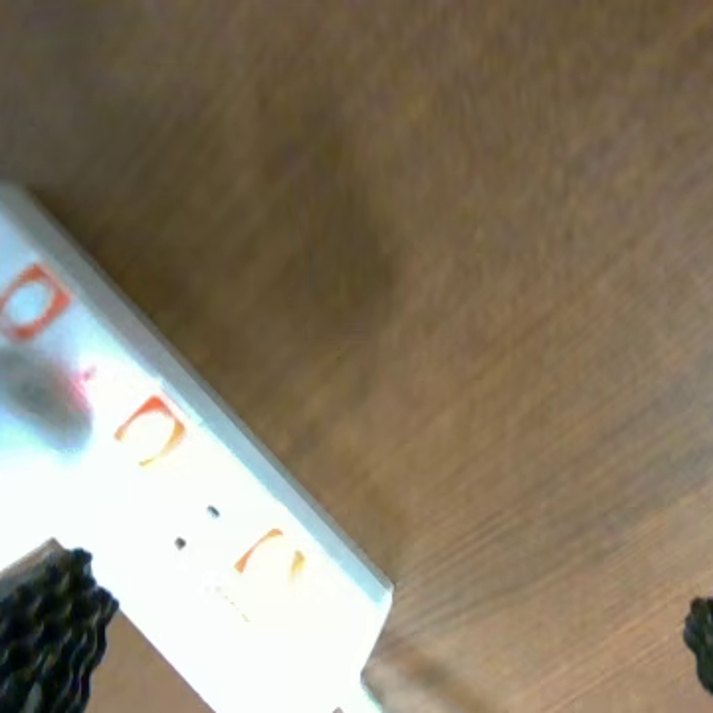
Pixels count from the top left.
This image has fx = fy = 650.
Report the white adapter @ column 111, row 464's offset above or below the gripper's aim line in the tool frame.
Down by 42mm.
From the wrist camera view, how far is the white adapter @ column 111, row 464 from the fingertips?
139mm.
